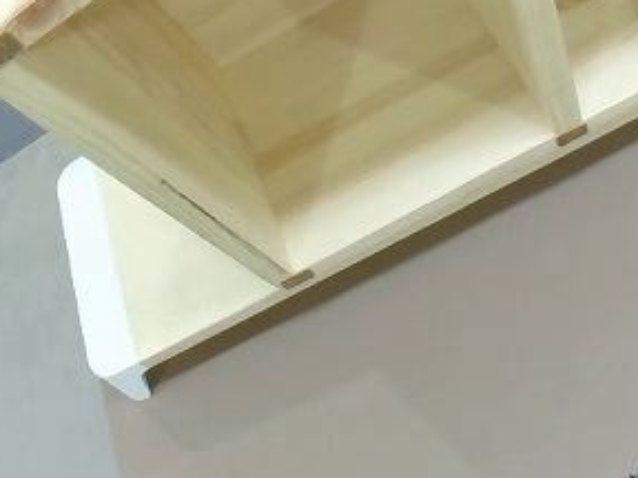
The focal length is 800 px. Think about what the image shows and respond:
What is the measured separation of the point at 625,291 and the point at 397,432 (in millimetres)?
171

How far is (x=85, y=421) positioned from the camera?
152.9 cm

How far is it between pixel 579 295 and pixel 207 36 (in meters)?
0.302

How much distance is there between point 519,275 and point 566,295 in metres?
0.034

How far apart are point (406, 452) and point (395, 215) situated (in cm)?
15.0

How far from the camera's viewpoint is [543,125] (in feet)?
1.522

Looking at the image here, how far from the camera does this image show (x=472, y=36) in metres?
0.505

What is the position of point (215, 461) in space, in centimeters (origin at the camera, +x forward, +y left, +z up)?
(54.4, 7.2, -15.6)

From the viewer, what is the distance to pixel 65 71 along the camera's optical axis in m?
0.314

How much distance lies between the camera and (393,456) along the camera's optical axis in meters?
0.498

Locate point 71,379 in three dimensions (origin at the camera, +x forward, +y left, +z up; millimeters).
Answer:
(1576, 507, -286)

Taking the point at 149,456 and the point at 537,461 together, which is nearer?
the point at 537,461

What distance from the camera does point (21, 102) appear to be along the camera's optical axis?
0.290 m

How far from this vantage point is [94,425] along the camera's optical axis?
4.971ft

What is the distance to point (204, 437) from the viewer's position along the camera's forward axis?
1.817 ft

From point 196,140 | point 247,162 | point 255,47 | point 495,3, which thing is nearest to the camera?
point 495,3

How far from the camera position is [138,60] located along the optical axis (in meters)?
0.410

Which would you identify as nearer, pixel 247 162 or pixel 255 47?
pixel 247 162

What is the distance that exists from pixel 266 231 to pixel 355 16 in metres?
0.171

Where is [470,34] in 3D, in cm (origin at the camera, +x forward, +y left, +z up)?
(50.5, -9.9, 13.3)

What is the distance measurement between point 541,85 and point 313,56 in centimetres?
18.3

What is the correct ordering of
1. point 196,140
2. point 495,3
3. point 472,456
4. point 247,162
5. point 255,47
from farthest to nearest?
point 255,47
point 247,162
point 472,456
point 196,140
point 495,3

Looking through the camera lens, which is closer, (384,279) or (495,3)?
(495,3)
